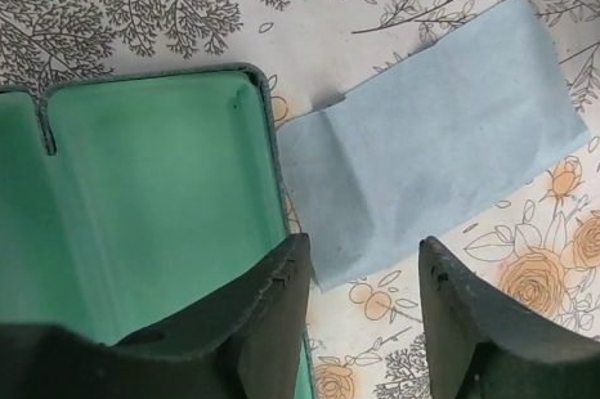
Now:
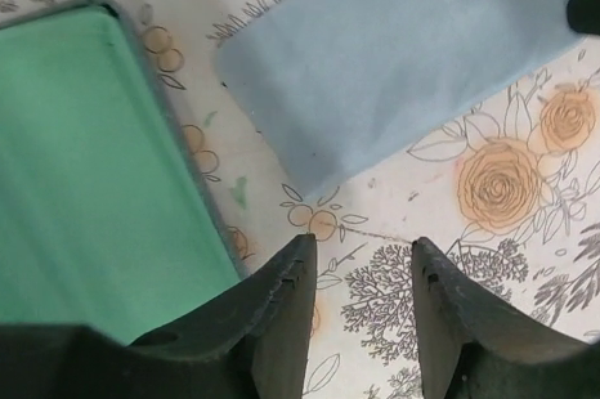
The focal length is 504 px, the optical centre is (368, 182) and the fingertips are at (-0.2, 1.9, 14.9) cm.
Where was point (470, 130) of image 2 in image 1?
[518, 238]
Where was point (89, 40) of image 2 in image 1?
[217, 98]
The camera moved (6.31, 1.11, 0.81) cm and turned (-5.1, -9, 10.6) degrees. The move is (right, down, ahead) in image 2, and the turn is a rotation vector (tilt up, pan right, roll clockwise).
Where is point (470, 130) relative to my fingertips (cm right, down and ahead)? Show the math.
Match in image 1: (518, 238)
Lens distortion: small
With the camera's turn undone = (518, 238) rotated by (5.1, 9, -10.6) degrees = (612, 157)
Shift in x = 612 − 470 = 142 px
Pixels from centre = 612 − 368 = 244 px
Depth = (focal length × move right − pixels from centre × move ahead) ÷ shift = (504 × 6.31 − 244 × 0.81) ÷ 142 = (3180.24 − 197.64) ÷ 142 = 2982.6 ÷ 142 = 21.0 cm
Right of the camera = (x − centre x) × depth ÷ focal length = (470 − 368) × 21.0 ÷ 504 = 4.2 cm
Down from the camera = (y − centre y) × depth ÷ focal length = (130 − 182) × 21.0 ÷ 504 = -2.2 cm
From the fingertips = (right, down, depth) − fingertips = (4.2, -2.2, 21.0) − (-0.2, 1.9, 14.9) = (4.4, -4.1, 6.1) cm
If I closed now, would that point be between the fingertips? no
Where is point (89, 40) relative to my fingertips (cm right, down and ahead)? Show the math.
Match in image 1: (217, 98)
Lens distortion: small
With the camera's turn undone = (217, 98) rotated by (5.1, 9, -10.6) degrees = (281, 77)
Shift in x = 281 − 89 = 192 px
Pixels from centre = 281 − 368 = -87 px
Depth = (focal length × move right − pixels from centre × move ahead) ÷ shift = (504 × 6.31 − (-87) × 0.81) ÷ 192 = (3180.24 − (-70.47)) ÷ 192 = 3250.71 ÷ 192 = 16.9 cm
Right of the camera = (x − centre x) × depth ÷ focal length = (89 − 368) × 16.9 ÷ 504 = -9.4 cm
Down from the camera = (y − centre y) × depth ÷ focal length = (40 − 182) × 16.9 ÷ 504 = -4.8 cm
From the fingertips = (right, down, depth) − fingertips = (-9.4, -4.8, 16.9) − (-0.2, 1.9, 14.9) = (-9.2, -6.7, 2.0) cm
If I closed now, would that point be between the fingertips? no
